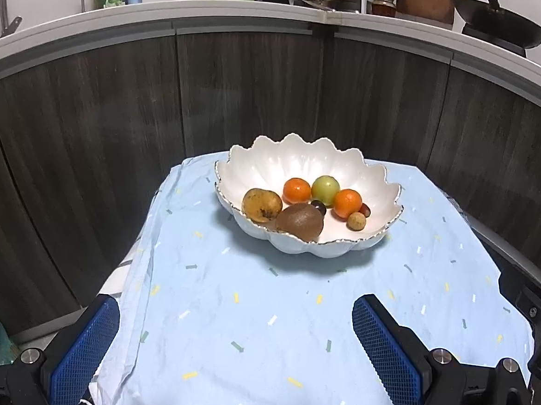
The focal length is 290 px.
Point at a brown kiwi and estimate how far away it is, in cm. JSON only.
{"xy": [300, 220], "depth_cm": 34.6}
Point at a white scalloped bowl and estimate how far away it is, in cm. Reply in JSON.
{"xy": [372, 178], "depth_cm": 43.7}
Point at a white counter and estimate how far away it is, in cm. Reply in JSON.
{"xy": [192, 12], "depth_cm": 45.7}
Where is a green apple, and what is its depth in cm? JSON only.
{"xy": [325, 188], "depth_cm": 42.1}
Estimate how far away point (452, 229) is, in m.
0.390
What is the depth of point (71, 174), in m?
0.522
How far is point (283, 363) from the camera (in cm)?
24.7
